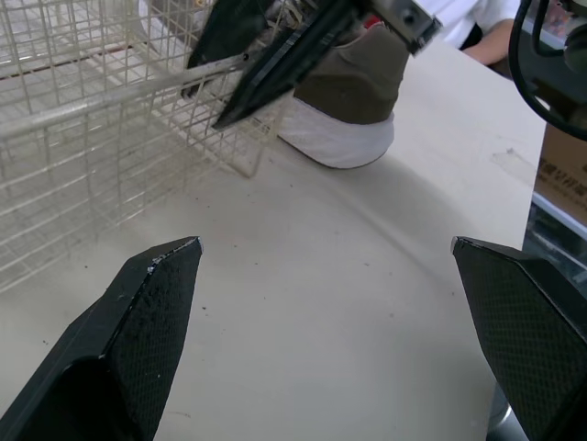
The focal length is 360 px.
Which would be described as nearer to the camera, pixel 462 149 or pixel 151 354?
pixel 151 354

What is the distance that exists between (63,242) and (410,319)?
18.5 centimetres

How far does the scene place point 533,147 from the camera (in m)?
0.460

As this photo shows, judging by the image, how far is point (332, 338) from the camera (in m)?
0.183

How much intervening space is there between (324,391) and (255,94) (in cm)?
13.3

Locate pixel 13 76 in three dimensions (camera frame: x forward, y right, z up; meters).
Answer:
(0.207, -0.165, 0.084)

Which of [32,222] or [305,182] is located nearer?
[32,222]

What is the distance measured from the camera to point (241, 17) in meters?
0.158

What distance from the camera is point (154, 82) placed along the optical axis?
4.88 inches

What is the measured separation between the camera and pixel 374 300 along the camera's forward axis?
209 mm

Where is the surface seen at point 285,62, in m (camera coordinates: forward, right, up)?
(0.139, -0.004, 0.061)

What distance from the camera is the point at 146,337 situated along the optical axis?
67 millimetres

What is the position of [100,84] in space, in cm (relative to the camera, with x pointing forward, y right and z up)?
(23.4, -12.9, 8.9)

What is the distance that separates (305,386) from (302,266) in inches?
2.57

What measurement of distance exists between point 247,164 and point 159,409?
0.603 feet

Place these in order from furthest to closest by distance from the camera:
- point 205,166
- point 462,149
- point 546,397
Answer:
point 462,149 → point 205,166 → point 546,397

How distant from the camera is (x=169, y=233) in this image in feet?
0.616

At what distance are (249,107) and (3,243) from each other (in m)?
0.122

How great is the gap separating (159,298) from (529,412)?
0.075 m

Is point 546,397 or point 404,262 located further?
point 404,262

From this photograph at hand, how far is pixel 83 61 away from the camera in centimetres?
24.4

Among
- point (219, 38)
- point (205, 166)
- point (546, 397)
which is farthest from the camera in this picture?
point (205, 166)

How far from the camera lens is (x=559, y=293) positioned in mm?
65
